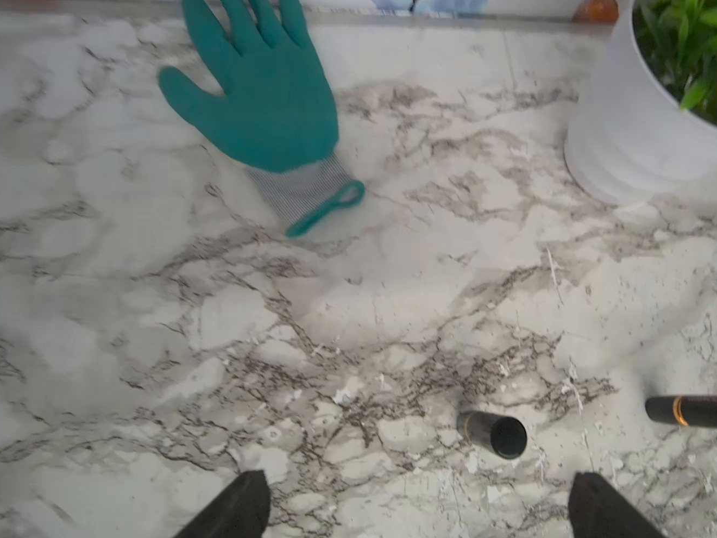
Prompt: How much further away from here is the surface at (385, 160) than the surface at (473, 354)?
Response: About 0.048 meters

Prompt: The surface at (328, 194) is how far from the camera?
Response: About 0.294 meters

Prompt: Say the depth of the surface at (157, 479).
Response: About 0.248 meters

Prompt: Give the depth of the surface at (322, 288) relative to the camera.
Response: About 0.279 meters

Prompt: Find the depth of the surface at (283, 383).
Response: About 0.261 meters

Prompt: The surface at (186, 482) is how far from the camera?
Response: About 0.246 meters

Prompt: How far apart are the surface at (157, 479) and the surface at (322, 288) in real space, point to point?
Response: About 0.151 meters

